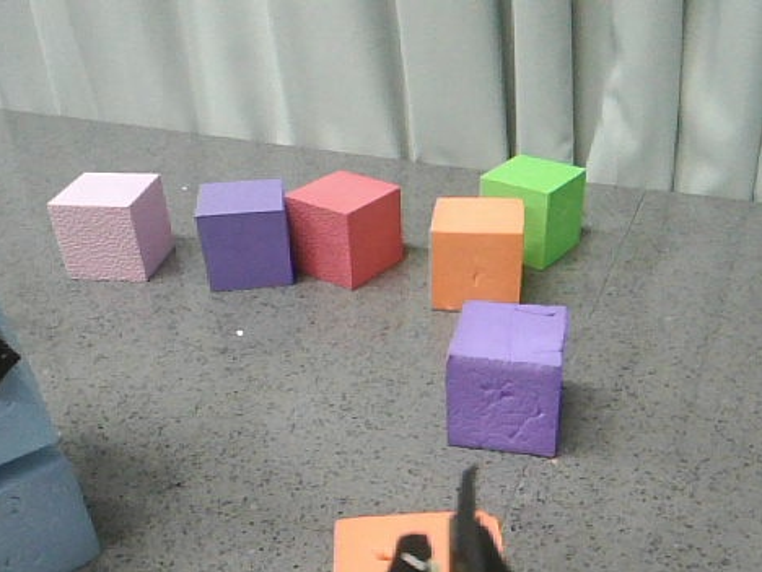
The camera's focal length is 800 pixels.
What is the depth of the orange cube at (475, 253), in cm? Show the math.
Physical span ≈ 6.0 cm
Edge pixels: (432, 253), (523, 253)
Span in the image = 523 − 432 = 91 px
Depth = focal length × physical span / span in the image = 800 × 6.0 / 91 = 52.7 cm
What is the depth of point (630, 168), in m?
0.734
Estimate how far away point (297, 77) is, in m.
0.812
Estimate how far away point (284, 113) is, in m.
0.842
